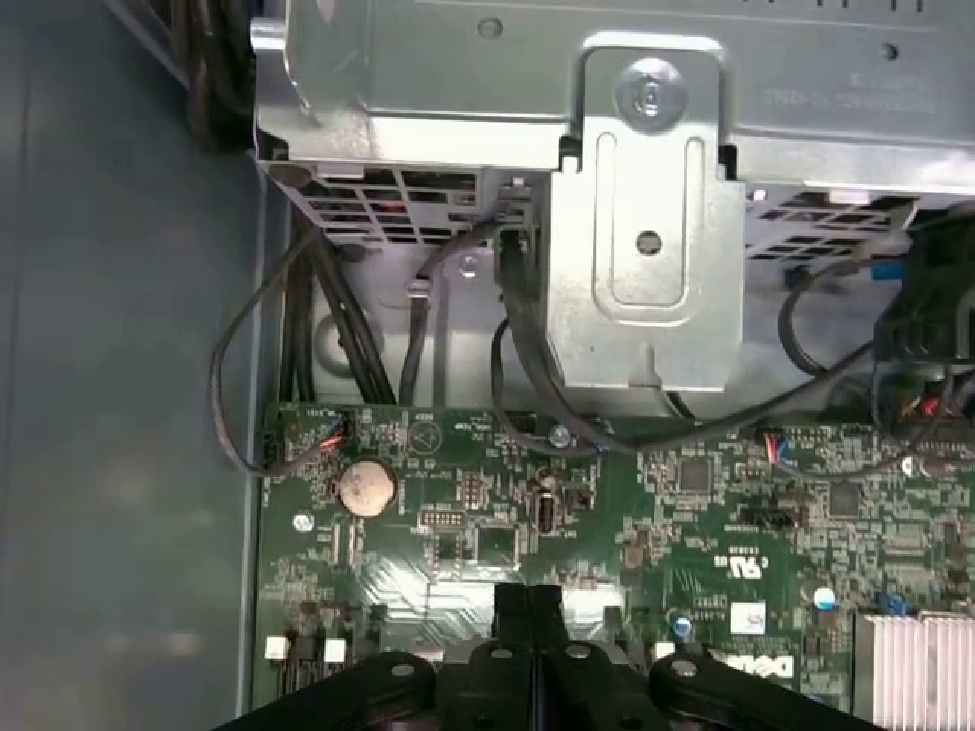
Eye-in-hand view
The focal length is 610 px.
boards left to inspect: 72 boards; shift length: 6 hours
1. For this image, determine the depth of the metal drive cage at <648, 229>.
14.7 centimetres.
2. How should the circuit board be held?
By its edges, avoiding the components
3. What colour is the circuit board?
Green
4. To grasp the coin battery at <367, 485>, what opening width is needed?
2.3 centimetres.
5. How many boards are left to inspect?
72 boards
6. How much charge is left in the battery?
Can't tell from a photo
